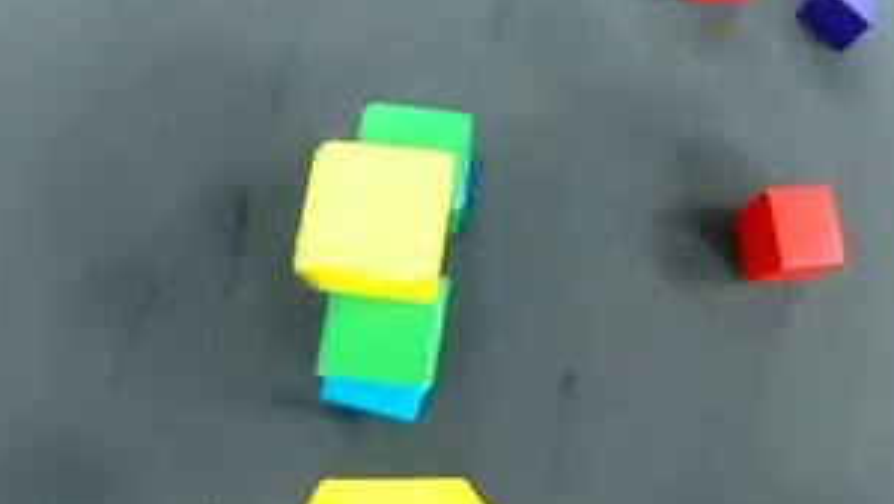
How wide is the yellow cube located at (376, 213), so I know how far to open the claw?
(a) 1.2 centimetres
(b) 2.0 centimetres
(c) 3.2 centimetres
c
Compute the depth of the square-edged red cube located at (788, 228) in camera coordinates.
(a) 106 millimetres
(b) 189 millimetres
b
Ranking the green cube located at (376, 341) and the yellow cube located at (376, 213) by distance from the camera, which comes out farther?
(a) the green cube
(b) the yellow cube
a
